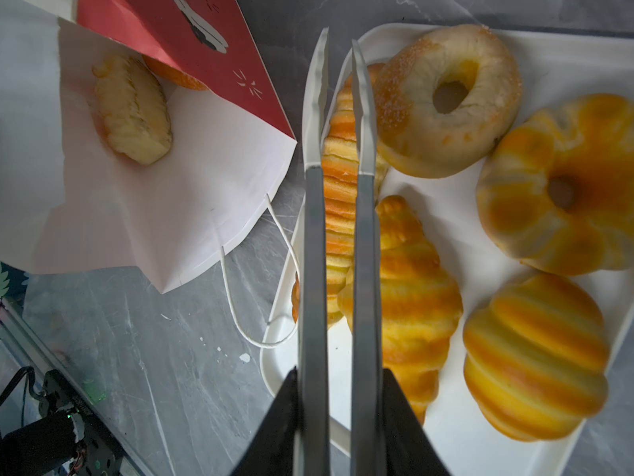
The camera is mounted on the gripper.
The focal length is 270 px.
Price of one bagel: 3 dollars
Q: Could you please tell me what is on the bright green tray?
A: The tray is white, and it holds bread-like items.
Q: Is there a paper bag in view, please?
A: Yes, there is a paper bag in view.
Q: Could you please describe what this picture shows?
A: A gripper with two long grey fingers is held over a white tray of bread-like items, next to an open red and white paper bag with more of them inside, on a grey surface.
Q: From this vantage point, how far off is the ridged loaf @ 337,197? Use millimetres.
A: 197 millimetres
Q: How much distance separates the camera from point 575,139? Use millimetres.
A: 119 millimetres
Q: How far from the camera would you say the pumpkin bun @ 599,165 is? Use millimetres.
A: 121 millimetres
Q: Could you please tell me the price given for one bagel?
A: 3 dollars
